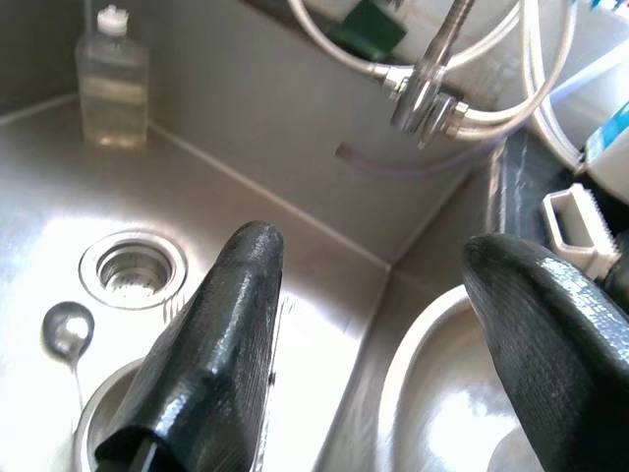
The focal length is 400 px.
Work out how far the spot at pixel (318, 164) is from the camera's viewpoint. 19.6 in from the camera.
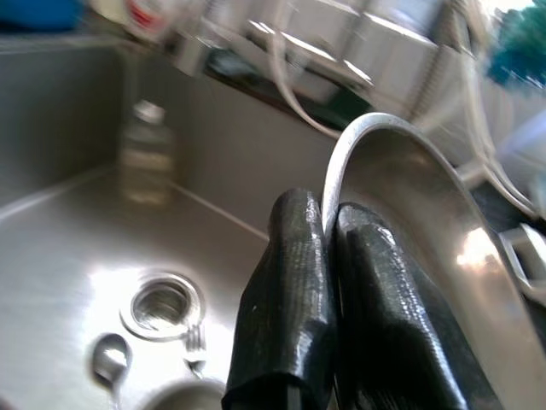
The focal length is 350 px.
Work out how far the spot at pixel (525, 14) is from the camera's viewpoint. 10.9 in from the camera.
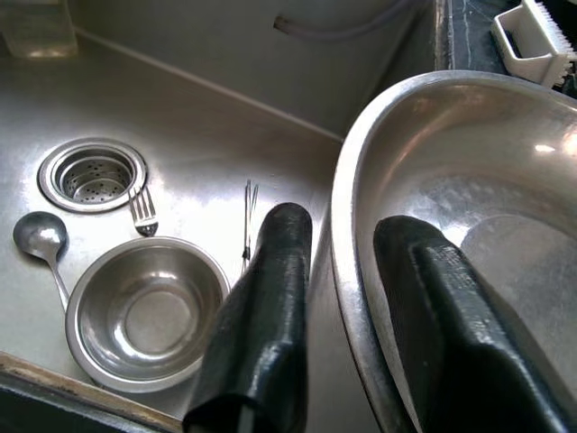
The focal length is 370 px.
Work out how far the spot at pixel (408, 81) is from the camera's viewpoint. 5.3 in from the camera.
